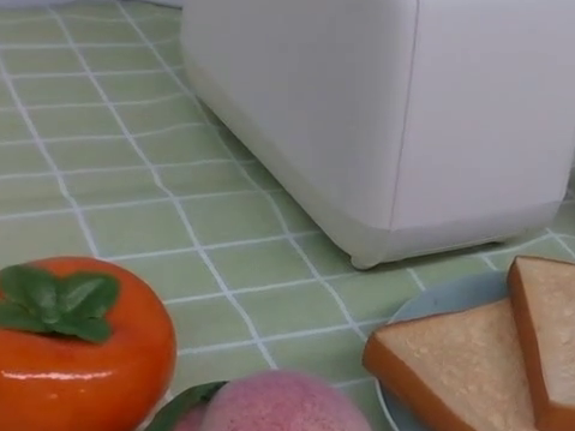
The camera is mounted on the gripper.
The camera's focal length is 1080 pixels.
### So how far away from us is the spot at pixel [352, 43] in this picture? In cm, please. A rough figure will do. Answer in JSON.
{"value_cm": 49}

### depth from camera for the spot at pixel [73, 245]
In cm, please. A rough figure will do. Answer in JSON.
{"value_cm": 55}

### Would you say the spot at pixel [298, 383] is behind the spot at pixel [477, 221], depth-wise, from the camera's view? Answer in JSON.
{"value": false}

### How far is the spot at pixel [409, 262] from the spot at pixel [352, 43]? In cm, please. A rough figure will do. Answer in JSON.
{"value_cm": 13}

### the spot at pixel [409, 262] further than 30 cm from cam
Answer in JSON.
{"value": true}

